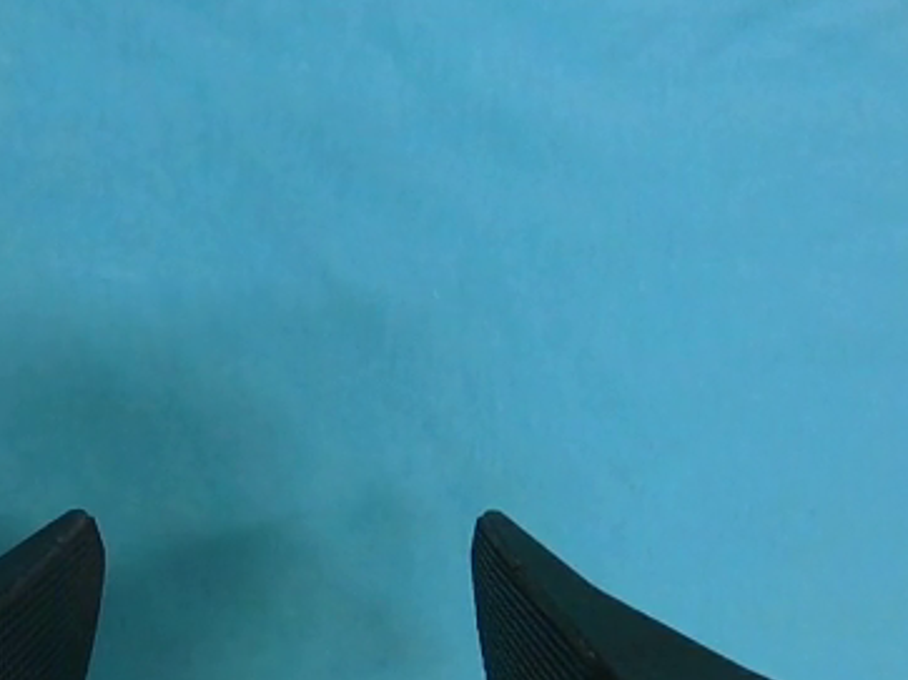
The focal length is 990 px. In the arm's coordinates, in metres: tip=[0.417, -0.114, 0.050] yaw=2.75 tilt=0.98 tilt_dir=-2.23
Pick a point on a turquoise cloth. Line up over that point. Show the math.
Turquoise cloth: at (284, 186)
Where the gripper would land: (224, 523)
Offset right in the picture ≈ 0.010 m
Offset up in the picture ≈ 0.062 m
Picture right, in the arm's axes = (cos(yaw), sin(yaw)) = (cos(2.75), sin(2.75)) = (-0.924, 0.382)
Picture up, in the arm's axes = (-sin(yaw), cos(yaw)) = (-0.382, -0.924)
Move = offset right × picture right + offset up × picture up = 0.010 × (-0.924, 0.382) + 0.062 × (-0.382, -0.924) = (-0.033, -0.053) m
New position = tip + move = (0.417, -0.114) + (-0.033, -0.053) = (0.384, -0.167) m
Length of the move = √((-0.033)² + (-0.053)²) = 0.062 m
Lined up before moving (within 0.02 m)? 0.062 ≥ 0.02, so no
